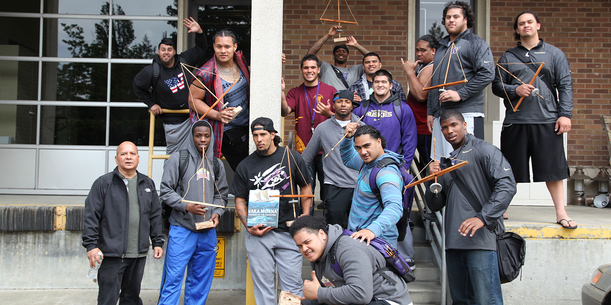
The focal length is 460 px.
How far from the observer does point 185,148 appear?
14.3 ft

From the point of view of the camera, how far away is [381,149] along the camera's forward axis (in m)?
3.60

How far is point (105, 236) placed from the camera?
12.8 feet

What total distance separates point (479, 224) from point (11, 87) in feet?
23.9

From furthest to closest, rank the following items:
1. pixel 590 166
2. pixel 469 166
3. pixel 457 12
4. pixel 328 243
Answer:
pixel 590 166 > pixel 457 12 > pixel 469 166 > pixel 328 243

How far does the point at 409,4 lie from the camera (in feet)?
24.7

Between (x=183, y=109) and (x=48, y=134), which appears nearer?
(x=183, y=109)

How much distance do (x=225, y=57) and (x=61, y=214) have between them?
2.58 meters

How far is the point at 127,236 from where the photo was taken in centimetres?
396

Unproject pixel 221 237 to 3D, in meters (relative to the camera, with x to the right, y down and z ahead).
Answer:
(-0.93, 0.94, 5.13)

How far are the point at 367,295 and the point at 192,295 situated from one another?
2.16m

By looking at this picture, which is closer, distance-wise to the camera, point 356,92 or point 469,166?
point 469,166

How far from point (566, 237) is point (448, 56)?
88.8 inches

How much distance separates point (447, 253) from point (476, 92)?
160 cm

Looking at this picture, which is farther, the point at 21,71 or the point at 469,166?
the point at 21,71

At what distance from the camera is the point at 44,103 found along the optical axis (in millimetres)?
7355

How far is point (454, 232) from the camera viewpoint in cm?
361

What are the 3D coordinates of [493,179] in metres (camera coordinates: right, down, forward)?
(1.44, 0.21, 3.55)

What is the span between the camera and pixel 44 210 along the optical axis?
517 centimetres

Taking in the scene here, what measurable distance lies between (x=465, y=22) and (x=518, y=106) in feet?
3.30

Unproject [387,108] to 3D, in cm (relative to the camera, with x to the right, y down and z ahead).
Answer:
(84, -45, 474)

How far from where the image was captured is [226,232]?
203 inches

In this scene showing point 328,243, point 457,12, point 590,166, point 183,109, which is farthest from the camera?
point 590,166
